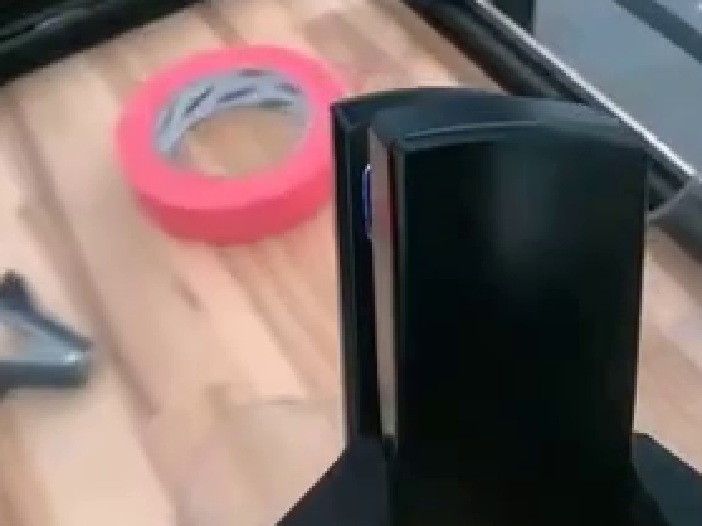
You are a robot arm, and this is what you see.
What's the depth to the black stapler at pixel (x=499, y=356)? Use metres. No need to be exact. 0.09 m
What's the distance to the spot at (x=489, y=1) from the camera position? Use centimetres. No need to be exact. 51 cm
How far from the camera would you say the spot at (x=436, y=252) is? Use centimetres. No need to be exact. 9 cm
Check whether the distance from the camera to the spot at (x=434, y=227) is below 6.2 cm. no
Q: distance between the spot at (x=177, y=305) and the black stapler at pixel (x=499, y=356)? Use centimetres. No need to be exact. 31 cm
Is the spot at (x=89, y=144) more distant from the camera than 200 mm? yes
